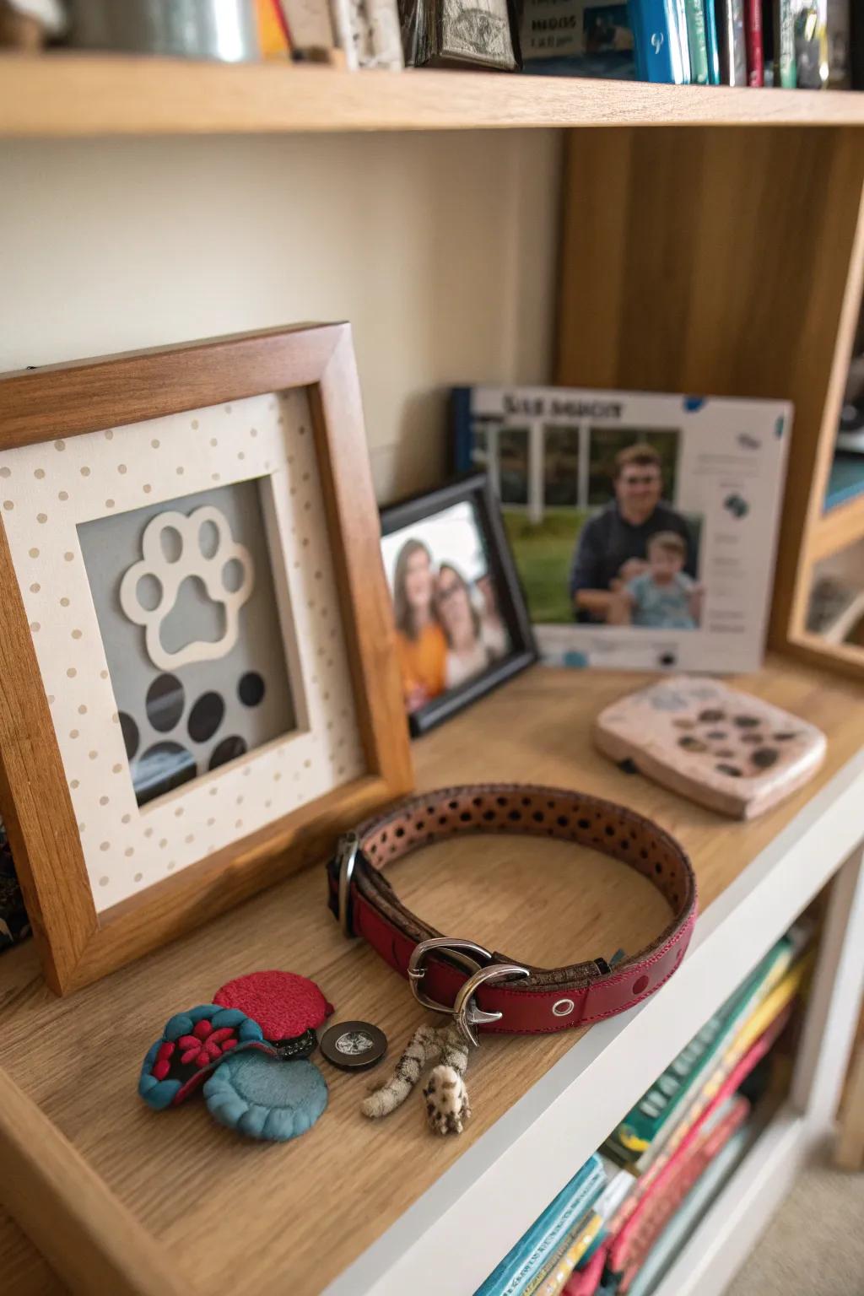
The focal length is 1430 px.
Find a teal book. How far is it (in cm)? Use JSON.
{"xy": [697, 1059], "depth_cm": 65.3}
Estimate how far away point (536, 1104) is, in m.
0.462
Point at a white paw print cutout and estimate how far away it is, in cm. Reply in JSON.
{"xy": [181, 568], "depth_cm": 51.0}
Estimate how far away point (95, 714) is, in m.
0.488
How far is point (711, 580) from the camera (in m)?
0.671
